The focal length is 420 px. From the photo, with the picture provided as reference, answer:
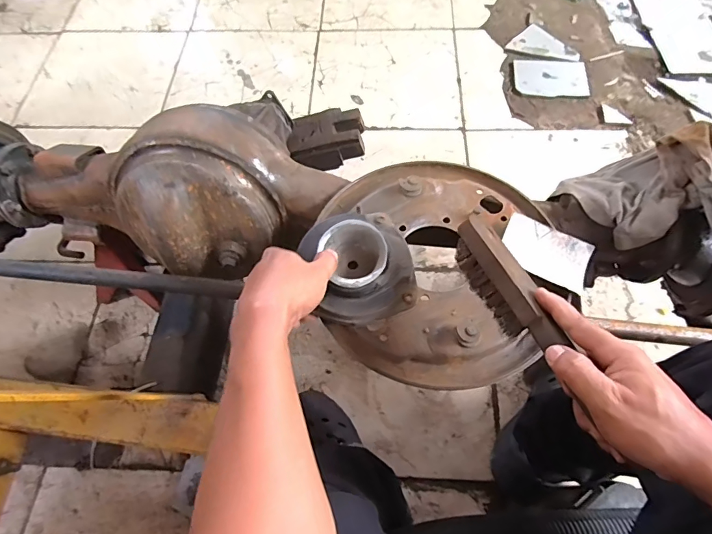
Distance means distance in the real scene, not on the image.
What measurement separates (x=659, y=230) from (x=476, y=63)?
0.813 meters

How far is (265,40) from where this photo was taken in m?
1.176

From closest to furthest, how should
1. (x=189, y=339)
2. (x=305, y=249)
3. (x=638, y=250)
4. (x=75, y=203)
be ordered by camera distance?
(x=305, y=249), (x=638, y=250), (x=75, y=203), (x=189, y=339)

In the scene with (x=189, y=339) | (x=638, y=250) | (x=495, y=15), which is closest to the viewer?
(x=638, y=250)

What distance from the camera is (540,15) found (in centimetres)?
120.8

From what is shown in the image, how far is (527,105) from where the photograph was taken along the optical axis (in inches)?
41.93

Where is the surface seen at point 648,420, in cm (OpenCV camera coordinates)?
(19.4, 10.2, 27.7)

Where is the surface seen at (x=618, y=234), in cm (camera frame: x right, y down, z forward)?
(32.8, -4.1, 52.2)

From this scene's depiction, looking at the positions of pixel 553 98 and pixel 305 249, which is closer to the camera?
pixel 305 249

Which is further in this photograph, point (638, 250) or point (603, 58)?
point (603, 58)

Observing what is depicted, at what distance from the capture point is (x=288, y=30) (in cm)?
119.4

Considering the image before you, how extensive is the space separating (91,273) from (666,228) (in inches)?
27.32

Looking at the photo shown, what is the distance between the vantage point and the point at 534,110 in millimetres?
1057

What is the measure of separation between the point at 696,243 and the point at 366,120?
75.0 centimetres

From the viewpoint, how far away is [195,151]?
504 millimetres

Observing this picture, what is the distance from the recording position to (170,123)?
502mm

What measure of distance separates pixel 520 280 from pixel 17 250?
990 millimetres

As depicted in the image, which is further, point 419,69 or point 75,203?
point 419,69

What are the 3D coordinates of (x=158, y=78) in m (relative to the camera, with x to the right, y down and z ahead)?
(-0.526, -0.504, 1.114)

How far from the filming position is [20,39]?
113.8cm

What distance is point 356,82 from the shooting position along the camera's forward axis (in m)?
1.114

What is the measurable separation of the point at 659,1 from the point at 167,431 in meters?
1.644

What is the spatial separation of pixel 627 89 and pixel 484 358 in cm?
101.9
